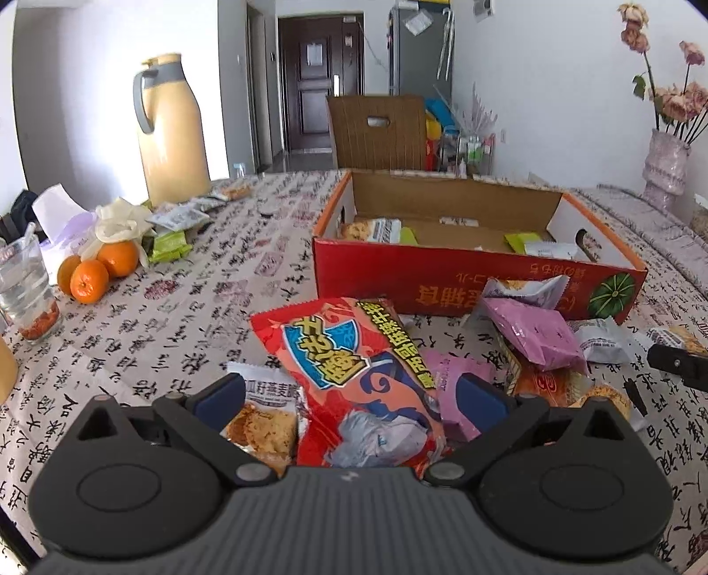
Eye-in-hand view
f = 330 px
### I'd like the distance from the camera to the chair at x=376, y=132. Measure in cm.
Roughly 112.7 cm from the viewpoint.

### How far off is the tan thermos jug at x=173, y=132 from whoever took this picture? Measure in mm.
Estimated at 495 mm.

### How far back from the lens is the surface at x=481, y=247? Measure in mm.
Estimated at 402 mm.

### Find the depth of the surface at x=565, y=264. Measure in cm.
23.5 cm or so.

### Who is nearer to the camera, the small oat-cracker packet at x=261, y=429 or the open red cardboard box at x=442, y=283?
Looks like the small oat-cracker packet.

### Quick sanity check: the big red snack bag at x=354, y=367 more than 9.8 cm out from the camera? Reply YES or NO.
YES

